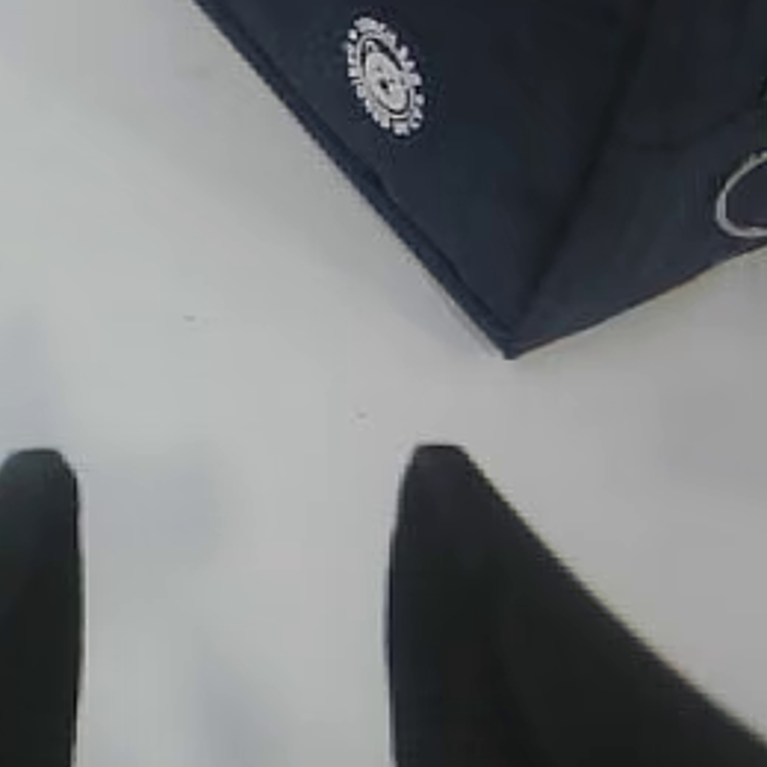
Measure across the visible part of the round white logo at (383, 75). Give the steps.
Actual span: about 3.5 cm
Edges: (361, 18), (409, 138)
Span in the image = sqrt((409 - 361)^2 + (138 - 18)^2) = 129 px
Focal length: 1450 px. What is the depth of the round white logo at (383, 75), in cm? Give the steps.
Distance = focal length * actual span / span in the image = 1450 * 3.5 / 129 = 39.3 cm
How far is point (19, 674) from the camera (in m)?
0.09
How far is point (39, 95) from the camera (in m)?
0.47
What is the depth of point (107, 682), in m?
0.34
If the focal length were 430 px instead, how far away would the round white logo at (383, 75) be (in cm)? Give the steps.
Distance = focal length * actual span / span in the image = 430 * 3.5 / 129 = 11.7 cm
